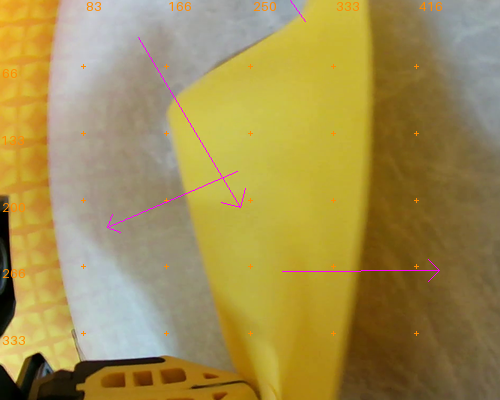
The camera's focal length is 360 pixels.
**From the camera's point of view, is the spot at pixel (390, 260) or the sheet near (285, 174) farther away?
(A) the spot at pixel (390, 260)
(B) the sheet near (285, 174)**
B

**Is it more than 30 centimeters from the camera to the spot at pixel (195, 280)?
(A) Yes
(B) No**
B

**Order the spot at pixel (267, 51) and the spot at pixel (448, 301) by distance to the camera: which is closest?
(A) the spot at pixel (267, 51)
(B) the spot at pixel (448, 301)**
B

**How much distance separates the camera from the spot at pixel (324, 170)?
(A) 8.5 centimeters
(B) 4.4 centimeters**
A

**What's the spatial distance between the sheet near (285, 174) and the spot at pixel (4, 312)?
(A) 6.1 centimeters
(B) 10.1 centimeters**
B

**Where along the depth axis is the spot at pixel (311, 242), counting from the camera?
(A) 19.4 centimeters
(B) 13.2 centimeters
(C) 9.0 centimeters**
C

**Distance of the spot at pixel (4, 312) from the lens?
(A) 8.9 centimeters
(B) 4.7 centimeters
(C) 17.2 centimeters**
A

